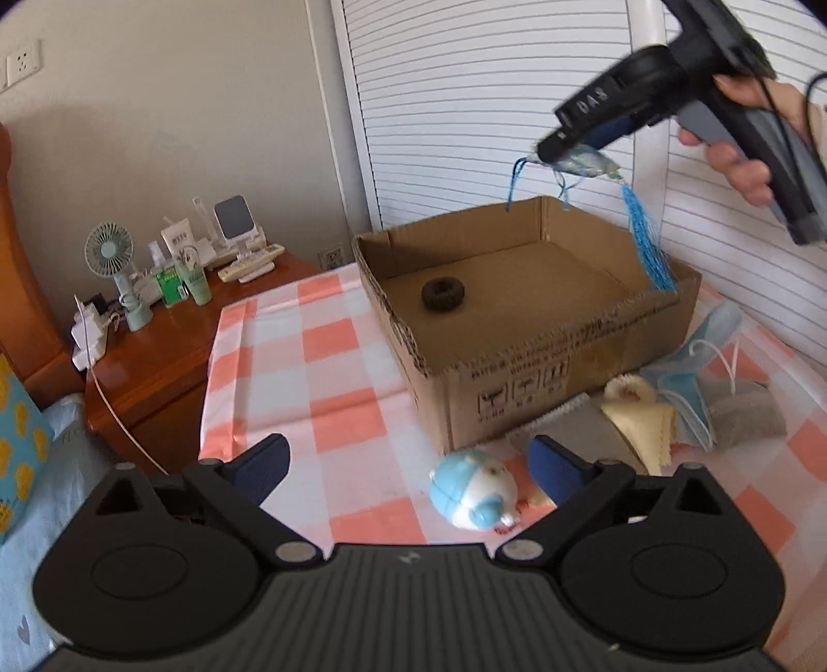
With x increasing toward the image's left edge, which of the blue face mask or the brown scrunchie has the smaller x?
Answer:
The blue face mask.
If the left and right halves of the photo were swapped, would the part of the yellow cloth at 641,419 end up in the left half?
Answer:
Yes.
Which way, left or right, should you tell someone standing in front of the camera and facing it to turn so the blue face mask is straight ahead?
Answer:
Left.
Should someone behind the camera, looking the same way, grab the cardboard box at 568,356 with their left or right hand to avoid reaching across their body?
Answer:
Right.
